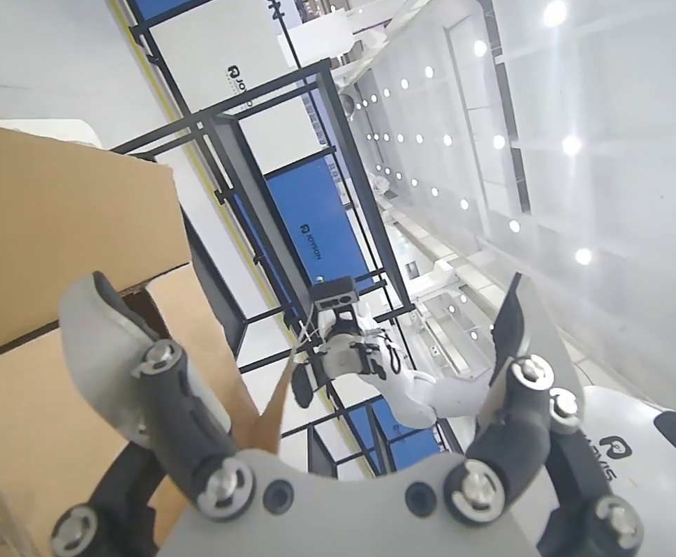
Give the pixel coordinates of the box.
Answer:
(28, 202)

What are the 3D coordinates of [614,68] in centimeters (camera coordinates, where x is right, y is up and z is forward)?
(320.4, 242.9, 343.8)

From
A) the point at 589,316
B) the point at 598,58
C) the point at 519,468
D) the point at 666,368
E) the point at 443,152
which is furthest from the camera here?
the point at 443,152

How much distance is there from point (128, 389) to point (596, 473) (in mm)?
112

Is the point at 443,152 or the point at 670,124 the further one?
the point at 443,152

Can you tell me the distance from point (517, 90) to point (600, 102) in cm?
128.2

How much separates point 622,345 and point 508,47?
485.1 centimetres

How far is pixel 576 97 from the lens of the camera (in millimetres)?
3991

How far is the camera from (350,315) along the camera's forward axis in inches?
22.02

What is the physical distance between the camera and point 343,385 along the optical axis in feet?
11.27

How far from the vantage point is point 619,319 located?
4808 mm

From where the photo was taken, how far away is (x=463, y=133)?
19.815ft

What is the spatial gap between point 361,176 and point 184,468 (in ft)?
3.14

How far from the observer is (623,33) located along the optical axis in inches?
125.36

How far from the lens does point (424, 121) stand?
690.7cm

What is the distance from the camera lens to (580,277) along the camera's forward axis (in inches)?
203.33

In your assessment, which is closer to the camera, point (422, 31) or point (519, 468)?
point (519, 468)

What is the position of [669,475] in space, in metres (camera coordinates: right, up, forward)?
(0.390, -0.235, 0.358)
